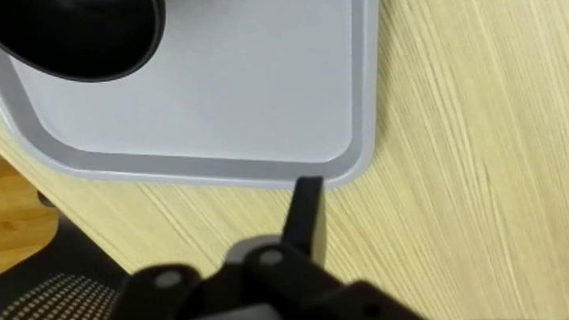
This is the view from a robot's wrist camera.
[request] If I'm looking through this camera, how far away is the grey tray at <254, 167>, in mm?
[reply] 519 mm
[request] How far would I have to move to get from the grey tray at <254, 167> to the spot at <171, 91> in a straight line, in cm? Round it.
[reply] 10 cm
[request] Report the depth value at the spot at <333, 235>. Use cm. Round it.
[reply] 58 cm
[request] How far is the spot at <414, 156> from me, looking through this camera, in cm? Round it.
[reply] 49 cm
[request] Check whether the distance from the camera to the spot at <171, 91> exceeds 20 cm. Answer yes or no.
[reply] Yes
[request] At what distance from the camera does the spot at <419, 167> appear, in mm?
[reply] 498 mm
